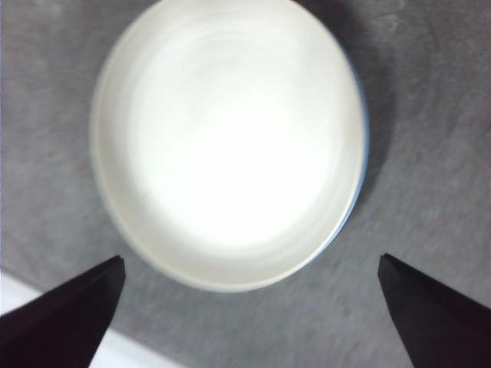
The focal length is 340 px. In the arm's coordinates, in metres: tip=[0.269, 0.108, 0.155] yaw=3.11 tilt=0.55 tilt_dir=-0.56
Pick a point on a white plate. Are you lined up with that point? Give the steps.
White plate: at (230, 137)
Going straight down, the gripper lands at: (334, 213)
Error right in the image ≈ -0.085 m
Error up in the image ≈ 0.049 m
Image right, in the arm's axes = (cos(yaw), sin(yaw)) = (cos(3.11), sin(3.11)) = (-1.000, 0.032)
Image up, in the arm's axes = (-sin(yaw), cos(yaw)) = (-0.032, -1.000)
Move = error right × image right + error up × image up = -0.085 × (-1.000, 0.032) + 0.049 × (-0.032, -1.000) = (0.083, -0.052) m
Target = tip + move = (0.269, 0.108) + (0.083, -0.052) = (0.352, 0.056) m
Length of the move = √(0.083² + (-0.052)²) = 0.098 m
Lined up (within 0.02 m)? 0.098 ≥ 0.02, so no
